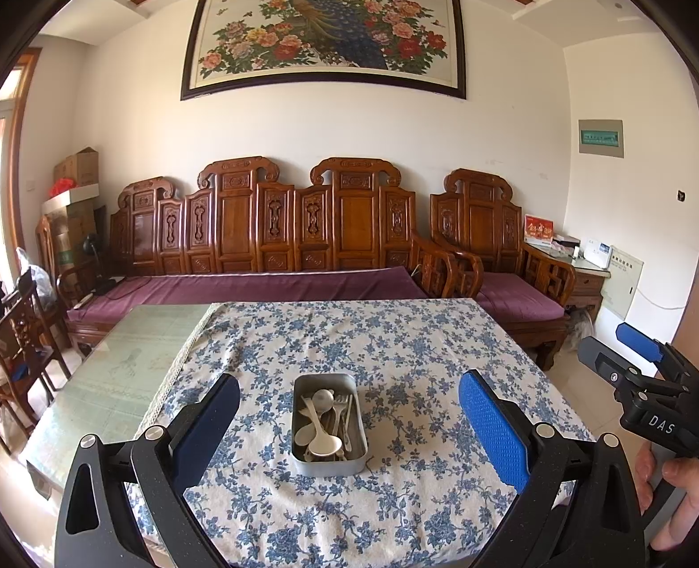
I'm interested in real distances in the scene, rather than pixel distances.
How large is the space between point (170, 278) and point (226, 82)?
127.8 centimetres

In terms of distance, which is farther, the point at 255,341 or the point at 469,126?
the point at 469,126

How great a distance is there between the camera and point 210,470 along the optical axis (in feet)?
1.135

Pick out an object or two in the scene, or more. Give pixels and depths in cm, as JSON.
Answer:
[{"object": "blue-flowered white cotton-like tablecloth", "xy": [413, 351], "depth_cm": 70.7}, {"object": "bare pale green tabletop", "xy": [124, 373], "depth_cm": 52.8}, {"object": "carved brown wooden bench", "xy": [279, 218], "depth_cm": 151.8}, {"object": "dull grey rectangular metal tin", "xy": [329, 466], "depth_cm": 35.4}]

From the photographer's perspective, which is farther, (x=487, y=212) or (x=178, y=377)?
(x=487, y=212)

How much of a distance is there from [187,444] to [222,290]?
1362 millimetres

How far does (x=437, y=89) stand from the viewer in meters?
1.332

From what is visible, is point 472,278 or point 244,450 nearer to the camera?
point 244,450

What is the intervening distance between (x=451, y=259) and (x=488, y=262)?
0.766 metres

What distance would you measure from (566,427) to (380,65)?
1.884 metres

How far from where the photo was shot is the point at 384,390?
1.872 feet

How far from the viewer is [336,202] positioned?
1528mm

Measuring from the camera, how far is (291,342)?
0.733m

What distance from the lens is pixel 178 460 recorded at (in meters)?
0.058

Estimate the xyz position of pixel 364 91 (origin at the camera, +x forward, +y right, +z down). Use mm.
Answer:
(1348, 88, -1159)

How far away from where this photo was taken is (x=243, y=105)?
4.310 feet

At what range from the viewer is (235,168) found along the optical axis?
1423mm

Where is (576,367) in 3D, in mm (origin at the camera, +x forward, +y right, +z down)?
(1284, 1504, 528)
